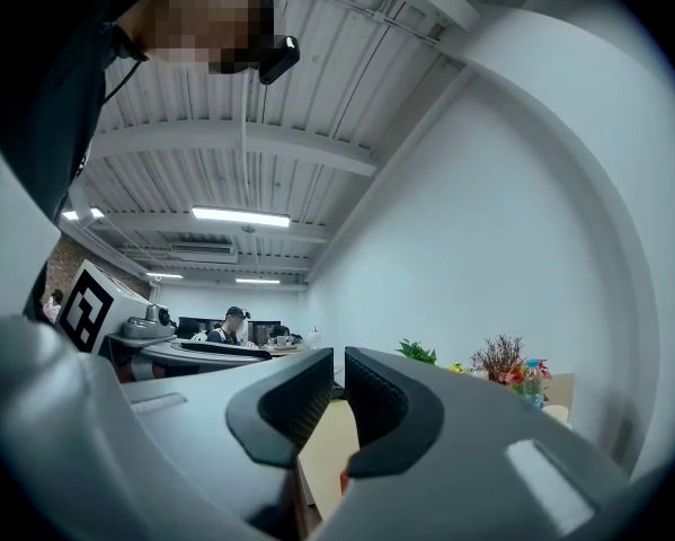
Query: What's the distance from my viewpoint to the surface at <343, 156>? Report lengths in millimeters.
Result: About 1552 mm.
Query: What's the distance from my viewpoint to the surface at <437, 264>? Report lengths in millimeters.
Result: About 1127 mm.
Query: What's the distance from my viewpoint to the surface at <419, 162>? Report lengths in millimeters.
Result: About 1228 mm.
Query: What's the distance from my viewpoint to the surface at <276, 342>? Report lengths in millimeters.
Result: About 3500 mm.
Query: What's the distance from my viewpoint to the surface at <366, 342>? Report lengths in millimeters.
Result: About 2012 mm.
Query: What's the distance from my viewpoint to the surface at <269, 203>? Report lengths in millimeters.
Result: About 2522 mm.
